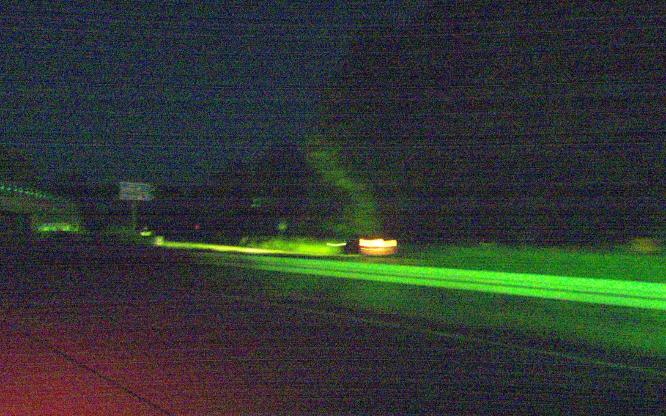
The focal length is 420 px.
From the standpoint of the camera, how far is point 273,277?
9.57 m

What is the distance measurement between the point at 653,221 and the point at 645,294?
21.6 meters

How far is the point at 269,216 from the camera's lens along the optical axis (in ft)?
198

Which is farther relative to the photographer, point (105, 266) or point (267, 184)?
point (267, 184)

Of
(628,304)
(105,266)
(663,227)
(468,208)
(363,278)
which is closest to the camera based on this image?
(628,304)

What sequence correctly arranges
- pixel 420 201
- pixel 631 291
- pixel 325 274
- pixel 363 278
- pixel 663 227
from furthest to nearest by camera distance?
pixel 420 201 > pixel 663 227 > pixel 325 274 > pixel 363 278 > pixel 631 291

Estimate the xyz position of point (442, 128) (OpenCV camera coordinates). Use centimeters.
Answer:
(611, -432, 2384)

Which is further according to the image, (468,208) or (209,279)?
(468,208)

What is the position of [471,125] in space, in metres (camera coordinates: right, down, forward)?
(7.27, -4.19, 22.42)

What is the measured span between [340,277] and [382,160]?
2302cm

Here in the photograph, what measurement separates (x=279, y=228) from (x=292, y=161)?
20.9 metres

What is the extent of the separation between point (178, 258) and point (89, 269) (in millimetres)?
4185

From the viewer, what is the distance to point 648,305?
566 cm

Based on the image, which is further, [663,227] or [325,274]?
[663,227]

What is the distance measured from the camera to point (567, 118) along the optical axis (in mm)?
19494

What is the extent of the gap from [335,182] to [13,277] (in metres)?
29.9

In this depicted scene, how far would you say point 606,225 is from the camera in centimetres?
2420

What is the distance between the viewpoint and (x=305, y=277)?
9082mm

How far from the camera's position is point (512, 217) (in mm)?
27367

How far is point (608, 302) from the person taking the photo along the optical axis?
20.3ft

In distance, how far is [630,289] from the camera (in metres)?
5.27

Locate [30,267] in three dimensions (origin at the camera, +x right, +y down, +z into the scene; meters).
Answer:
(-11.12, 2.12, 15.20)

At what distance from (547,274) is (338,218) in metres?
34.9
